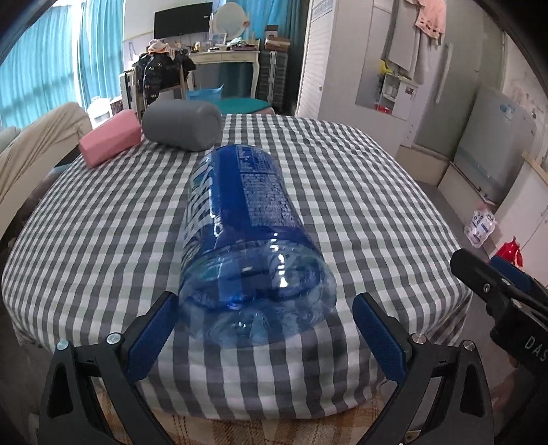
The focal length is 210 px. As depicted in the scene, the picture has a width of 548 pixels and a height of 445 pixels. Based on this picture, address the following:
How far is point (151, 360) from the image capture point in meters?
0.07

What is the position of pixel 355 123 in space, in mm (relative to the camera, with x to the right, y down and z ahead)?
(526, -658, 1048)

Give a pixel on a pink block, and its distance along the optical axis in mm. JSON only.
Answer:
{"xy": [110, 142], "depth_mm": 226}

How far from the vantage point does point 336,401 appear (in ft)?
0.31

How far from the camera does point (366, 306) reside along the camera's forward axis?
0.301ft

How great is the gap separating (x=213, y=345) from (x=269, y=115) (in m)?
0.39

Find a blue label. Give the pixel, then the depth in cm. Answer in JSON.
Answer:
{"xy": [247, 240], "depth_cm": 8.3}

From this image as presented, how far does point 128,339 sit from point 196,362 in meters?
0.05

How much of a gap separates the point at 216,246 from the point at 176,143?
22.7 cm

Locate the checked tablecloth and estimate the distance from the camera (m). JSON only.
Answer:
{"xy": [360, 192], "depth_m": 0.224}

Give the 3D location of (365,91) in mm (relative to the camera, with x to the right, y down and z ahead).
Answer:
(569, -826, 913)

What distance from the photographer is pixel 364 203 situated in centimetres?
21.1

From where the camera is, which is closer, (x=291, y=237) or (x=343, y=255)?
(x=291, y=237)

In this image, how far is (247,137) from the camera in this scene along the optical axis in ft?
0.96

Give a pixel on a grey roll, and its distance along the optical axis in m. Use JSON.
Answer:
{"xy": [182, 125], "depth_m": 0.221}

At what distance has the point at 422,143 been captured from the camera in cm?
115.0

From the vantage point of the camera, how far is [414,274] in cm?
15.2

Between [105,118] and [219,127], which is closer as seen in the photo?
[219,127]

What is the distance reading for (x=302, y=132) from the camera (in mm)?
323

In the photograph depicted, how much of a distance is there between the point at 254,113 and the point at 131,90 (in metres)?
2.36

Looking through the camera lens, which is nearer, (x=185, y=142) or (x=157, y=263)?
(x=157, y=263)
